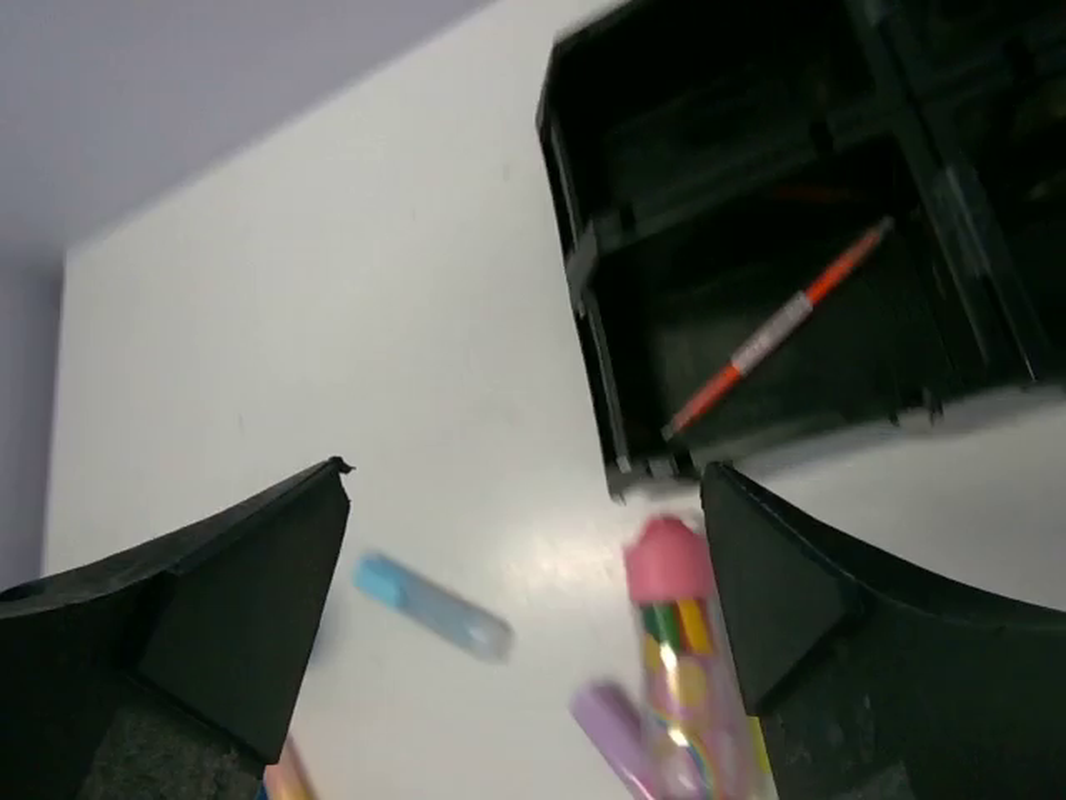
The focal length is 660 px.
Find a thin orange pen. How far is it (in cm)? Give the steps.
Position in the image: (801, 304)
Edge pixels: (668, 437), (888, 217)
Span in pixels = sqrt((888 - 668)**2 + (437 - 217)**2) = 311 px
Real span ~ 15.5 cm
Distance = focal length * real span / span in pixels = 660 * 15.5 / 311 = 32.9 cm
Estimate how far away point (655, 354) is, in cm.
37.0
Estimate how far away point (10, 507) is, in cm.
66.8
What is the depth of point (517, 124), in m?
0.453
